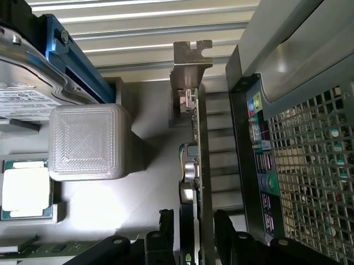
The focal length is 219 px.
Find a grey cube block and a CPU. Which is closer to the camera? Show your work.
Grey cube block: at (85, 140), depth ≈ 8.0 cm
CPU: at (25, 190), depth ≈ 19.8 cm
Compare the depths: 8.0 < 19.8
Closer: grey cube block
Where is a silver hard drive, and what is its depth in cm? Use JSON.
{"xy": [21, 83], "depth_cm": 11.0}
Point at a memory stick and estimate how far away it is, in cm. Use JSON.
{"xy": [49, 248], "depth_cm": 19.7}
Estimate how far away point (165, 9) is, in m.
0.25
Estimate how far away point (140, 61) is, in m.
0.24
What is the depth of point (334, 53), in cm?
9.7
